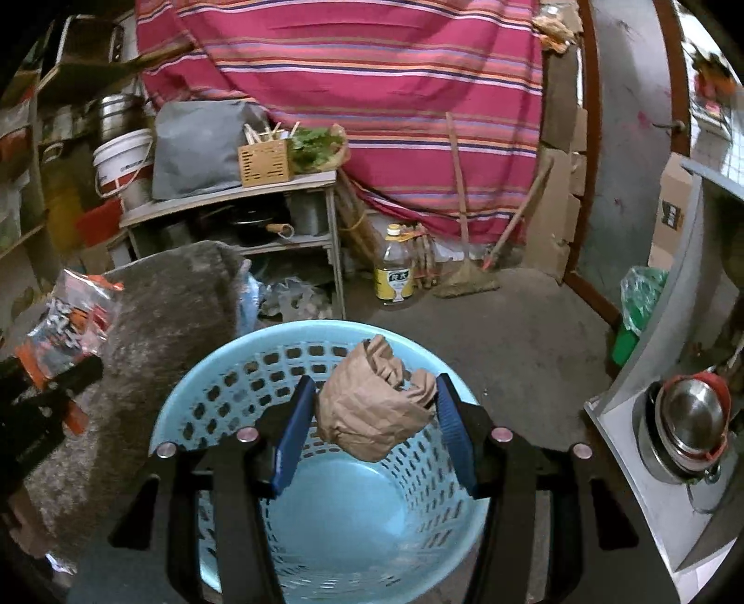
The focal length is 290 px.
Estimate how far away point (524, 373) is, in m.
0.857
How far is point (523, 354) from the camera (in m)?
0.928
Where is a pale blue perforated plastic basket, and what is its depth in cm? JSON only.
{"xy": [209, 372], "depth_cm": 22.3}
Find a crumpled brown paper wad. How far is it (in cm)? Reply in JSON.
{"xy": [372, 409], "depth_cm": 10.8}
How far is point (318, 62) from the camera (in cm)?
80.6
